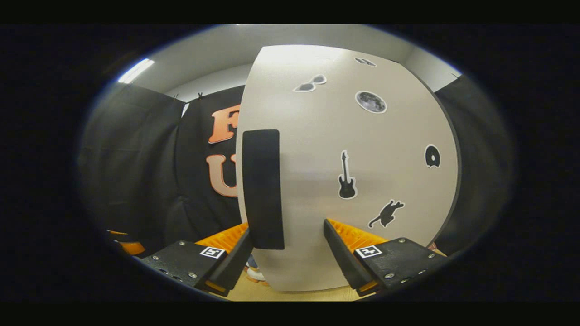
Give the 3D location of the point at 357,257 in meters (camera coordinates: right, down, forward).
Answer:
(0.043, 0.067, 0.068)

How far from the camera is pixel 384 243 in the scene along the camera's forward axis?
0.07 meters

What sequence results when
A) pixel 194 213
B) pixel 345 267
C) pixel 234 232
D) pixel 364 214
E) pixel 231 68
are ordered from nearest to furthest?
pixel 345 267 → pixel 234 232 → pixel 364 214 → pixel 194 213 → pixel 231 68

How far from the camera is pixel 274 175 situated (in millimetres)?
121

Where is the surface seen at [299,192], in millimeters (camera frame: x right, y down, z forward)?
(10, 33, 157)

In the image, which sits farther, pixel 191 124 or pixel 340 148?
pixel 191 124

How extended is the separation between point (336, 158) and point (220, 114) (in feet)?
2.94

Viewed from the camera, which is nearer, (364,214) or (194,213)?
(364,214)

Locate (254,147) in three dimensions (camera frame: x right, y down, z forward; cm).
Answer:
(-3.1, -1.9, 12.1)

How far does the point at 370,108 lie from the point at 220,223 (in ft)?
3.17

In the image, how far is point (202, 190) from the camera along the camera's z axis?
78.0 centimetres

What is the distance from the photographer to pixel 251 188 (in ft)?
0.39

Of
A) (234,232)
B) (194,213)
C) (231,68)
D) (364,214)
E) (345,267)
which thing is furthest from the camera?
(231,68)

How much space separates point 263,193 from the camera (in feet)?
0.40

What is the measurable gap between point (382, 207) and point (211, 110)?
1059 millimetres

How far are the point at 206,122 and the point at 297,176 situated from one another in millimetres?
930

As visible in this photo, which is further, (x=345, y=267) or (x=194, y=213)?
(x=194, y=213)

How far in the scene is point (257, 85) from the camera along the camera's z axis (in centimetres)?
16.8

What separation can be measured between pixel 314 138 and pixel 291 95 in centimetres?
7.4

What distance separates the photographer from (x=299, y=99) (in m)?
0.17

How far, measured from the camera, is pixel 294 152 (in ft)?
0.52

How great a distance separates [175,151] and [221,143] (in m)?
0.37

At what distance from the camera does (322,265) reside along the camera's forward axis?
149 millimetres
